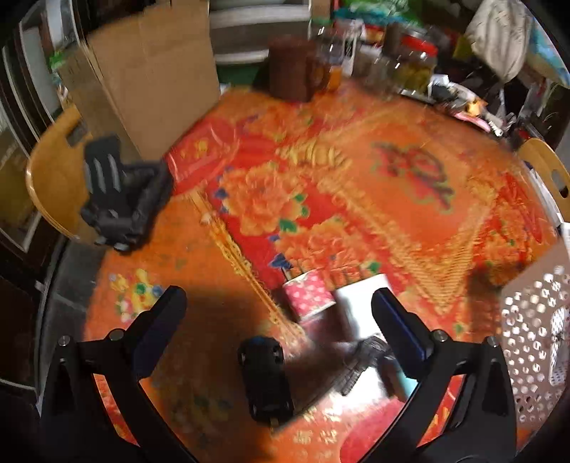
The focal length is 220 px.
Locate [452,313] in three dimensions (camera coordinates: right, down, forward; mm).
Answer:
(180, 92, 161)

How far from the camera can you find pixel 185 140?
1.012 ft

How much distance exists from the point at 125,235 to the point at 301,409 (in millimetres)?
224

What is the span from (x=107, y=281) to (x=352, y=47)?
0.618m

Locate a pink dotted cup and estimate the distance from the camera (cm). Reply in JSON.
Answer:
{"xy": [309, 294], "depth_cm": 15.5}

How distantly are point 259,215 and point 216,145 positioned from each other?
14.3 centimetres

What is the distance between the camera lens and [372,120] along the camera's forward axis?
32.9 centimetres

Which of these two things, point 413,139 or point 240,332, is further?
point 413,139

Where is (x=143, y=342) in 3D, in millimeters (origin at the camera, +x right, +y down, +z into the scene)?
(-51, 44, 62)

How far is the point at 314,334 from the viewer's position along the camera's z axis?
0.167 metres

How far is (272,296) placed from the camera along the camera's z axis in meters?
0.186

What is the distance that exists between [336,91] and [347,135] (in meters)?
0.173

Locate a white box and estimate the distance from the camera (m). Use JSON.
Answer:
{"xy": [360, 306], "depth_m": 0.147}

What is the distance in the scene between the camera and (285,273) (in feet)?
0.645

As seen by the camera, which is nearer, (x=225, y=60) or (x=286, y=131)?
(x=286, y=131)

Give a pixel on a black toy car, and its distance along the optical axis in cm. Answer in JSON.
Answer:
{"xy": [265, 381], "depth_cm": 12.3}

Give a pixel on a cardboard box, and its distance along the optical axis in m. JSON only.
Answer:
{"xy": [150, 78], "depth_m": 0.199}

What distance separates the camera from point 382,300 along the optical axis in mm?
94

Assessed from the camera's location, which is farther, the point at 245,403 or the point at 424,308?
the point at 424,308

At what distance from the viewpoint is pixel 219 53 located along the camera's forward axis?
1.174 feet

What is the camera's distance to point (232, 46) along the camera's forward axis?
340 millimetres
